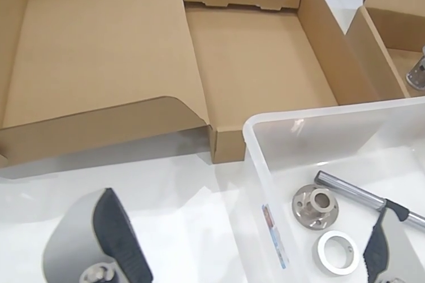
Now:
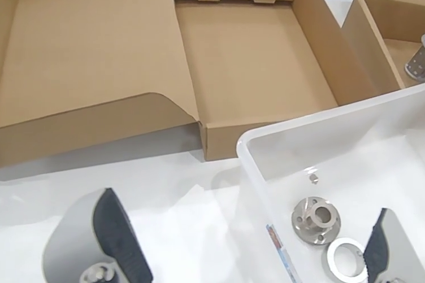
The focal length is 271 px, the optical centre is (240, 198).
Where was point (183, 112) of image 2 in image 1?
[195, 115]
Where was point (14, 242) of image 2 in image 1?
[24, 239]
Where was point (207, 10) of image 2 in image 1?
[214, 15]
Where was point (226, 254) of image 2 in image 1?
[233, 254]
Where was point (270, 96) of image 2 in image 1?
[276, 101]
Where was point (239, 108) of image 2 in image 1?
[245, 112]
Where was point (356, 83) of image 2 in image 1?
[360, 91]
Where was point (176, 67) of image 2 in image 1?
[187, 71]
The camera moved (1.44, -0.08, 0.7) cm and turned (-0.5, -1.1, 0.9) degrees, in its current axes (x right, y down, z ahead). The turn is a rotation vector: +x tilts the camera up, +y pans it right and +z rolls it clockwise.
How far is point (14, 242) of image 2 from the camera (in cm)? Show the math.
Same point in image 1: (24, 239)
Lens distortion: too large to triangulate
Depth ≈ 25.6 cm
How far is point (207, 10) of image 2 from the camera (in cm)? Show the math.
Same point in image 1: (214, 15)
Lens distortion: too large to triangulate
Depth ≈ 42.4 cm
